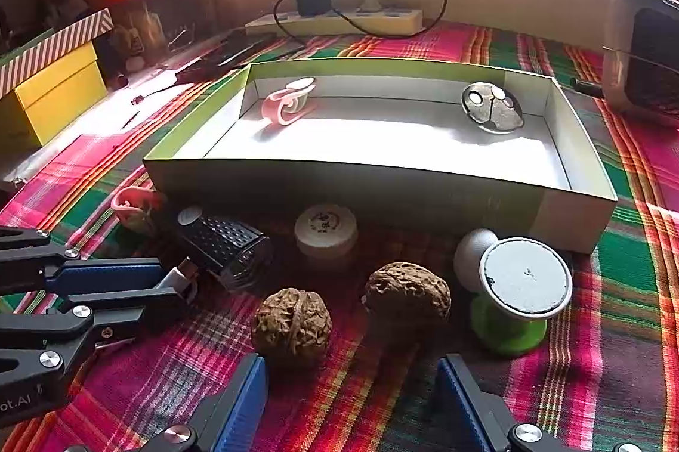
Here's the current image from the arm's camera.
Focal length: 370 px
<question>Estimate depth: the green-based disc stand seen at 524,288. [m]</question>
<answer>0.111 meters</answer>
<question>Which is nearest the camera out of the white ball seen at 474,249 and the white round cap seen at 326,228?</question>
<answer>the white ball</answer>
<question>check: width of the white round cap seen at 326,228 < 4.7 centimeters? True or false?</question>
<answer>true</answer>
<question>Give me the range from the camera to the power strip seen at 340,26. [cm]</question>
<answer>41.8 centimeters</answer>
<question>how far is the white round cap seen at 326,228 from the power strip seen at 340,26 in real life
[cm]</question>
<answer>41.0 centimeters</answer>
